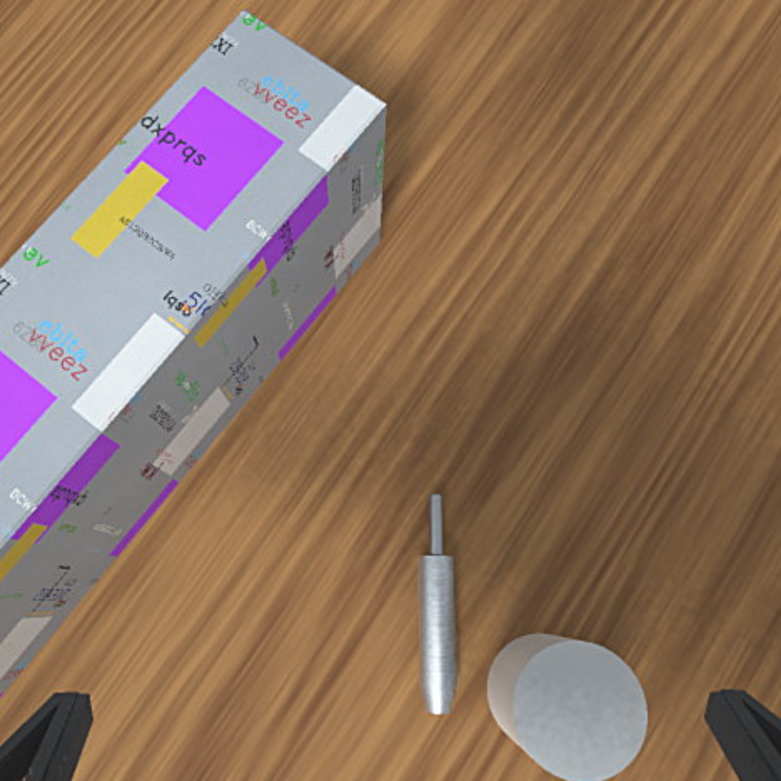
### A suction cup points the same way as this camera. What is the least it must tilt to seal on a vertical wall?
75°.

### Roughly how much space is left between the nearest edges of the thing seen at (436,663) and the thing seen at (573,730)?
9 mm.

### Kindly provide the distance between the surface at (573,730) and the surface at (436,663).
42 mm.

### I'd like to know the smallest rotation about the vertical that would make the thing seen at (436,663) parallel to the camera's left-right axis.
90°.

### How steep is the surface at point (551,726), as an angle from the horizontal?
0°.

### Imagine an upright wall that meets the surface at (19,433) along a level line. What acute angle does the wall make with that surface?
90°.

